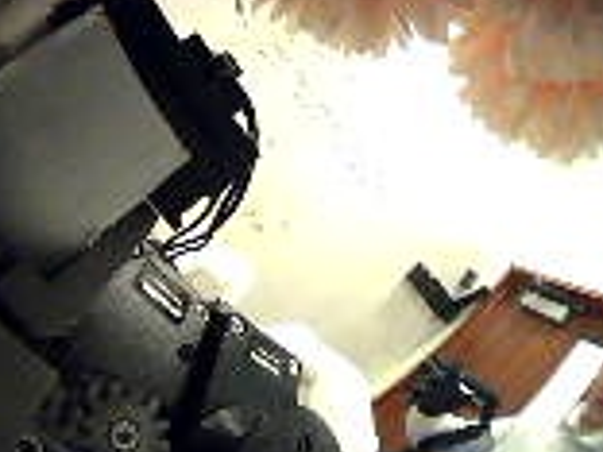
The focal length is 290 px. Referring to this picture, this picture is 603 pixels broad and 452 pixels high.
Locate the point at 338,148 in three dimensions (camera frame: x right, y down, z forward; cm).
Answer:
(15.9, -32.2, 123.1)

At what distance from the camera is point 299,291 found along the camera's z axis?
1383 mm

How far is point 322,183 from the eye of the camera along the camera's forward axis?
126.2cm

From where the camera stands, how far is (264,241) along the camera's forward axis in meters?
1.287

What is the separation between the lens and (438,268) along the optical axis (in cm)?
149.6

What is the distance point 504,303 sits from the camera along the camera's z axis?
144.1 cm

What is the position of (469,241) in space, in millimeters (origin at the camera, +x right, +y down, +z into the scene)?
(886, 141, 1506)

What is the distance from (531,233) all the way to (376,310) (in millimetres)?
1029

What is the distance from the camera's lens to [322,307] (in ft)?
4.672

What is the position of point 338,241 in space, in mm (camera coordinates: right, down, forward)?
(161, 72, 1348)

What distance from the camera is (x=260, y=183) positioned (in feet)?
3.977

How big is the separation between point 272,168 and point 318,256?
44.5 centimetres

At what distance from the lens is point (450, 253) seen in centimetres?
149.0

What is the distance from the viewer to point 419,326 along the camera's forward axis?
1578 mm

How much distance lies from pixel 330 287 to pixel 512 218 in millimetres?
1131

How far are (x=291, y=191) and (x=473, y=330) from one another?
1199mm

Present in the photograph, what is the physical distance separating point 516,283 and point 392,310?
0.693m
